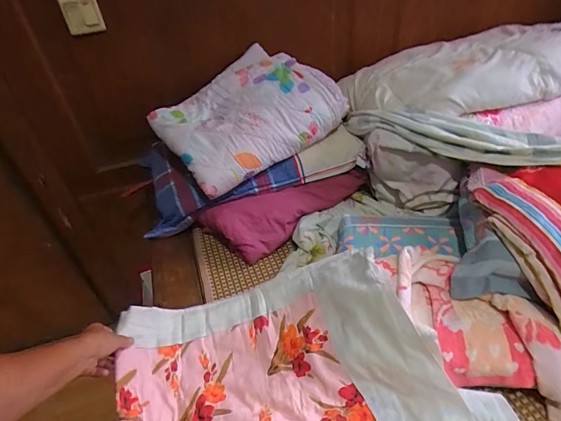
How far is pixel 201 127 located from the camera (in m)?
0.89

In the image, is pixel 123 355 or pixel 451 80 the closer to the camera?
pixel 123 355

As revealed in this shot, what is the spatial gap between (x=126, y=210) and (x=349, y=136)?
2.628 ft

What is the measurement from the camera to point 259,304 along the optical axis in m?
0.71

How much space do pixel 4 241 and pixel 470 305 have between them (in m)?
1.33

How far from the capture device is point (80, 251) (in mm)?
1252

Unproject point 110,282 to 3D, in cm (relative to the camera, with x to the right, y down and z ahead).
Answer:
(-62.9, 26.6, 130.6)

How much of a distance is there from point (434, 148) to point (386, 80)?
0.28 m

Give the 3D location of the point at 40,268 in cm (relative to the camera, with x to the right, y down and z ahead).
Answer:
(-82.0, 19.8, 120.6)

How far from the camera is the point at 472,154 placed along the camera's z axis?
76.3 centimetres

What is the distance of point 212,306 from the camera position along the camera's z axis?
2.406 feet

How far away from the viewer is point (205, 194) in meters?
0.89

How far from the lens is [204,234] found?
956 millimetres

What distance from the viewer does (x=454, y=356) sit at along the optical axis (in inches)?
22.48

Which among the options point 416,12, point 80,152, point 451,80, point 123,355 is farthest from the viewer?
point 416,12

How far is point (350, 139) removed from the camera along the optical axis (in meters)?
1.00

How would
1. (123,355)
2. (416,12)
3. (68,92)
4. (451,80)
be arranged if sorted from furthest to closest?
(416,12)
(68,92)
(451,80)
(123,355)

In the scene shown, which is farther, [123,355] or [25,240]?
[25,240]

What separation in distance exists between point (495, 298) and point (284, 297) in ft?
1.23

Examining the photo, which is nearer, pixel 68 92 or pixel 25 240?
pixel 68 92

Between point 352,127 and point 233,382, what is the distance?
71.3cm

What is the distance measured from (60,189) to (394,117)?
1052 mm

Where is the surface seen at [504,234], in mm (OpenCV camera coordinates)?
(382, 41, 603)
